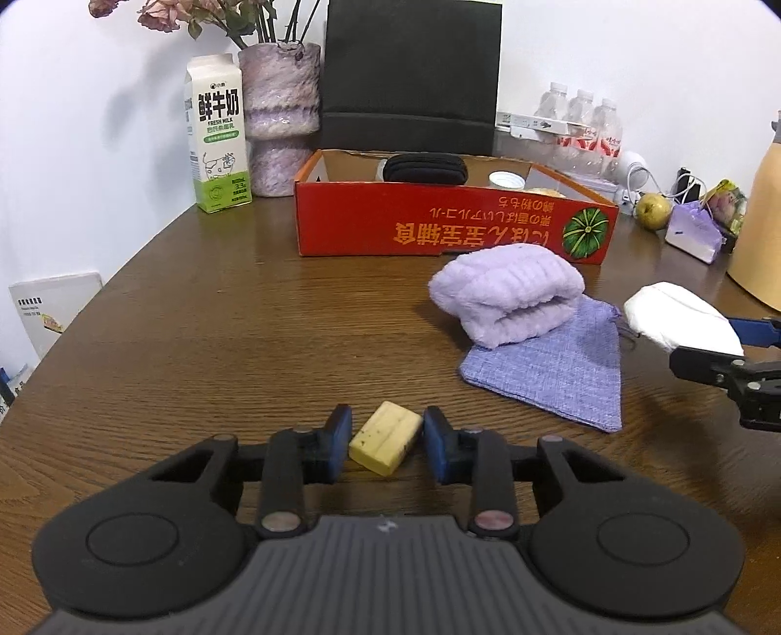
Is less or more of the milk carton seen at (217, 142) found on the photo's right half than on its left half?
less

Pulled directly away from the camera, would the blue-grey cloth pouch seen at (551, 376) lead the way ahead of the white lid seen at (506, 180)?
no

Sliding the milk carton seen at (217, 142) straight sideways out of the frame, which way is the longer trip, left or right?
right

